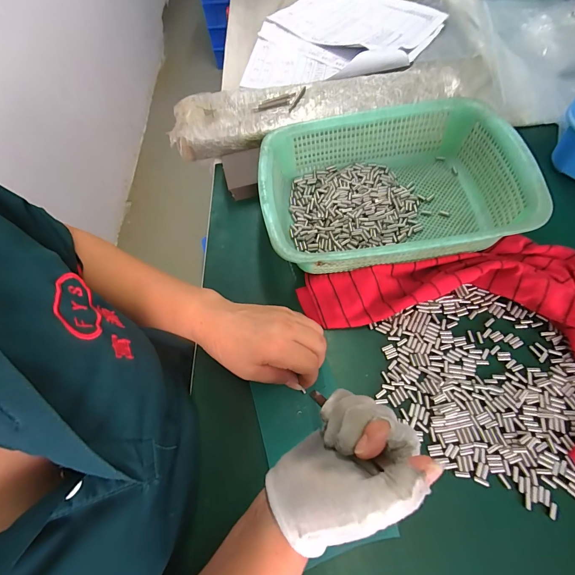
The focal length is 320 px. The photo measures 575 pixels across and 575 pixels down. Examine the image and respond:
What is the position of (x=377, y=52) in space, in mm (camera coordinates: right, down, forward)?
(156, -408, 569)

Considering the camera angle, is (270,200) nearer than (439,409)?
No

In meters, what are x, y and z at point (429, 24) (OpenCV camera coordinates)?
(0.269, -0.497, 0.622)

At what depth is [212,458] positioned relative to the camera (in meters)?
0.33

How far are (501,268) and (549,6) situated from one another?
23.72 inches

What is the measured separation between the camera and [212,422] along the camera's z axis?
0.34 m

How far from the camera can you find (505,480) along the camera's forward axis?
293 mm

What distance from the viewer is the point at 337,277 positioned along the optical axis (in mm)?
383

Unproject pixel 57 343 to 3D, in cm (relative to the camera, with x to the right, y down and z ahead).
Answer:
(-13.2, 3.2, 18.4)

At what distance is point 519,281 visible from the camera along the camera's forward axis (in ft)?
1.16

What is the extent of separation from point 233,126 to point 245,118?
0.087 feet

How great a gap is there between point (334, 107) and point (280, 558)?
55.1 centimetres

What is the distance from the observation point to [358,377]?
34.9cm

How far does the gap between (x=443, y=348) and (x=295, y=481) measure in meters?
0.22

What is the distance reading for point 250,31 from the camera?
2.223 ft

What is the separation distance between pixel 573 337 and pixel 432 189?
0.786 feet

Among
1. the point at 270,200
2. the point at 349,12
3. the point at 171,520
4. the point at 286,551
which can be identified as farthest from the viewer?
the point at 349,12

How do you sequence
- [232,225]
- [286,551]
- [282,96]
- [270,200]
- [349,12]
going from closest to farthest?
[286,551] → [270,200] → [232,225] → [282,96] → [349,12]

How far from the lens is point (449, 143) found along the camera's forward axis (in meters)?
0.46

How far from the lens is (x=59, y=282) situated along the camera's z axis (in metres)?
0.20

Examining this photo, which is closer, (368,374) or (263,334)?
(263,334)

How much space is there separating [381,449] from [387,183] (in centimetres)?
35.7

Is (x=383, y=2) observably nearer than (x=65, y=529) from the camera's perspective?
No
